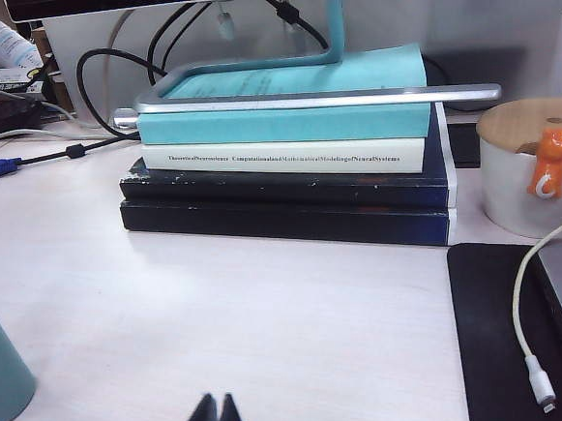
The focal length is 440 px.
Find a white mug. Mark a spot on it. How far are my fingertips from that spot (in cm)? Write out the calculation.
Where the fingertips would meet: pixel (221, 402), depth ≈ 9.6 cm
White mug: pixel (523, 179), depth ≈ 31.6 cm
Forward = object depth - fingertip depth = 31.6 - 9.6 = 22.0 cm
Right of the fingertips ≈ 19.5 cm
Down from the fingertips ≈ -7.4 cm
Straight-line distance = √(forward² + right² + down²) = √(22.0² + 19.5² + (-7.4)²) = 30.3 cm
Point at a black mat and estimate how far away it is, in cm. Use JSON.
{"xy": [509, 358], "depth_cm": 25.6}
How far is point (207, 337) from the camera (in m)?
0.302
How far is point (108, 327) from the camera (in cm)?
32.0
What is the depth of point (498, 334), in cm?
27.1
